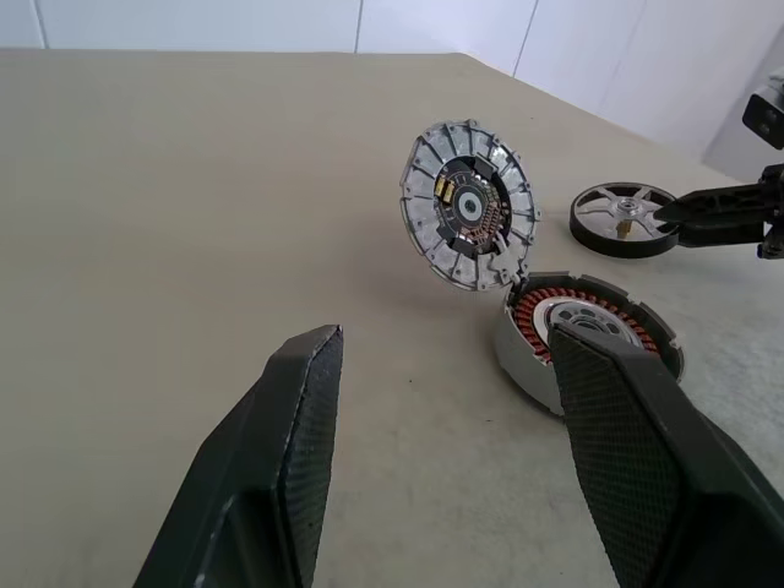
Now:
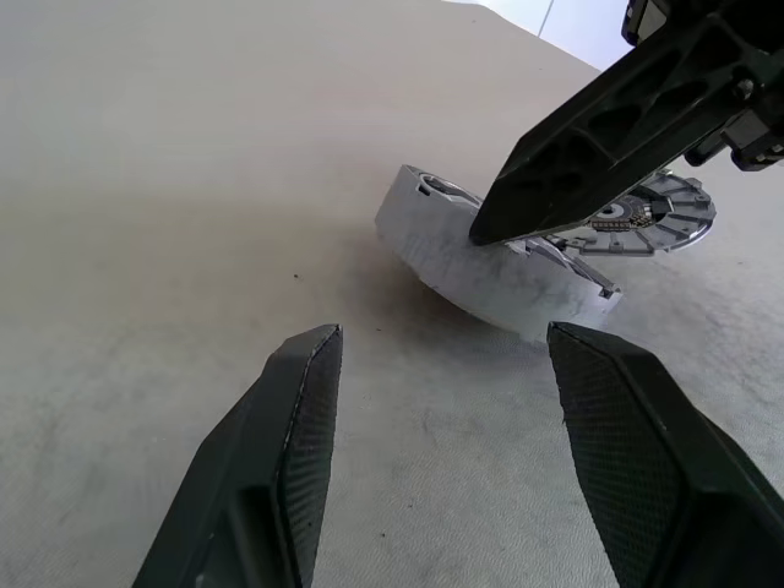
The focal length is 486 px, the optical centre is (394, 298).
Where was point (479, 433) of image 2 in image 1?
[486, 437]
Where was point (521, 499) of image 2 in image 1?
[533, 492]
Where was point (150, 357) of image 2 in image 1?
[177, 415]
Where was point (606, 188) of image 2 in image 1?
moved
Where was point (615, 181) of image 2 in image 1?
moved
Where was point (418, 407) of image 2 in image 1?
[427, 422]
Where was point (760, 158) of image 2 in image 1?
moved
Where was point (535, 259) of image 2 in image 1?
moved
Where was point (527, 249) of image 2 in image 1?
moved
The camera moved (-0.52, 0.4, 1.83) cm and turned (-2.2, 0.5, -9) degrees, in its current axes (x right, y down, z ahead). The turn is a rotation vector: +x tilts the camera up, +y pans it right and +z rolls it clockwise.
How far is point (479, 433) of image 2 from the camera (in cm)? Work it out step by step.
In image 1: (486, 437)
Lens distortion: small
Without the rotation = (486, 437) rotated by (2.2, -0.5, 9) degrees = (460, 429)
Shift in x = 460 - 479 = -19 px
Pixels from centre = 460 - 394 = 66 px
Depth = (focal length * move right - pixels from centre * move ahead) / shift = (486 * (-0.52) - 66 * 1.83) / (-19) = (-252.72 - 120.78) / (-19) = -373.5 / (-19) = 19.7 cm
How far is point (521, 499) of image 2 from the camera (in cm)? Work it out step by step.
In image 1: (533, 492)
Lens distortion: small
Without the rotation = (533, 492) rotated by (2.2, -0.5, 9) degrees = (496, 489)
Shift in x = 496 - 521 = -25 px
Pixels from centre = 496 - 394 = 102 px
Depth = (focal length * move right - pixels from centre * move ahead) / shift = (486 * (-0.52) - 102 * 1.83) / (-25) = (-252.72 - 186.66) / (-25) = -439.38 / (-25) = 17.6 cm
